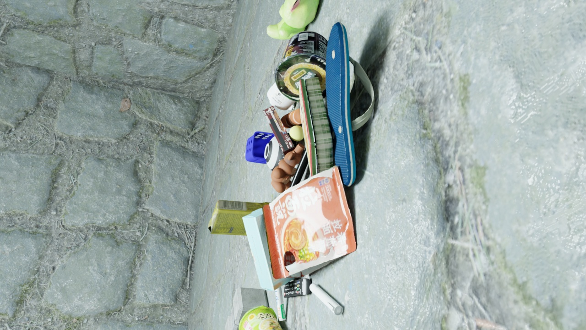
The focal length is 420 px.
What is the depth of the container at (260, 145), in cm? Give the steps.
Opposite edges: (262, 131), (253, 162)
Physical size across the line of sight ≈ 10.0 cm
Apparent size = √((262 − 253)² + (162 − 131)²) = 32 px
Distance = focal length × physical size / apparent size = 420 × 10.0 / 32 = 131.2 cm
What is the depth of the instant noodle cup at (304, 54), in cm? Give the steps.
Opposite edges: (296, 34), (295, 100)
Physical size across the line of sight ≈ 14.8 cm
Apparent size = √((296 − 295)² + (100 − 34)²) = 66 px
Distance = focal length × physical size / apparent size = 420 × 14.8 / 66 = 94.2 cm
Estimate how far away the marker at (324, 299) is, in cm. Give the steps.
Opposite edges: (310, 284), (342, 313)
Physical size across the line of sight ≈ 8.1 cm
Apparent size = √((342 − 310)² + (313 − 284)²) = 43 px
Distance = focal length × physical size / apparent size = 420 × 8.1 / 43 = 79.1 cm
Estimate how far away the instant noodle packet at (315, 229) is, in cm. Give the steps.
Opposite edges: (299, 183), (321, 266)
Physical size across the line of sight ≈ 16.9 cm
Apparent size = √((321 − 299)² + (266 − 183)²) = 86 px
Distance = focal length × physical size / apparent size = 420 × 16.9 / 86 = 82.5 cm
